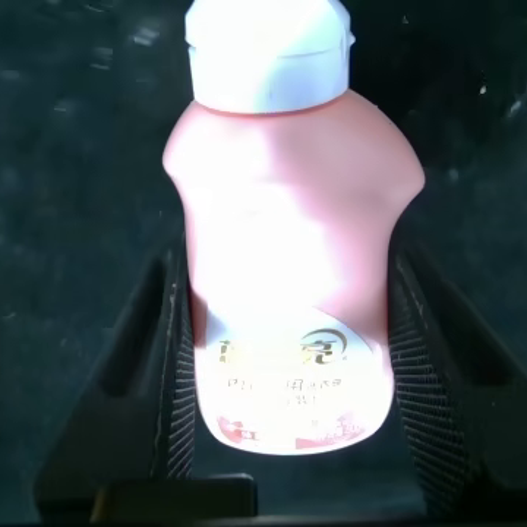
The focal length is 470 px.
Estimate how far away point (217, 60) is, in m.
0.080
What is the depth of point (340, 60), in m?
0.083
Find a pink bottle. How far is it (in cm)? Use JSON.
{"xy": [293, 169], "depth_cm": 8.1}
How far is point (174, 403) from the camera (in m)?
0.081
